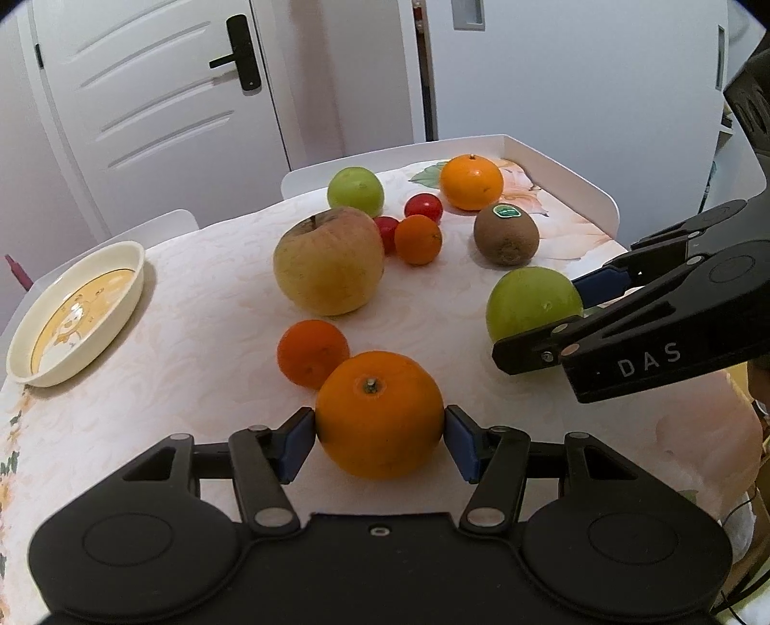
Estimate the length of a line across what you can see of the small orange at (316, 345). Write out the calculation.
Real size ≈ 3.7 cm
Endpoints: (286, 377), (334, 326)
Size in pixels = sqrt((334 - 286)^2 + (377 - 326)^2) = 70 px
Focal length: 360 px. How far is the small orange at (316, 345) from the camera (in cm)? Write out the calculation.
Depth = focal length * real size / size in pixels = 360 * 3.7 / 70 = 19.0 cm
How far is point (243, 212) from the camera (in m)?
1.194
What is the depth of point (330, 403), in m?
0.141
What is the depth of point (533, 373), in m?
0.188
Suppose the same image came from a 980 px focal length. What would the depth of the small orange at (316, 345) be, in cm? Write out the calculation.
Depth = focal length * real size / size in pixels = 980 * 3.7 / 70 = 51.8 cm
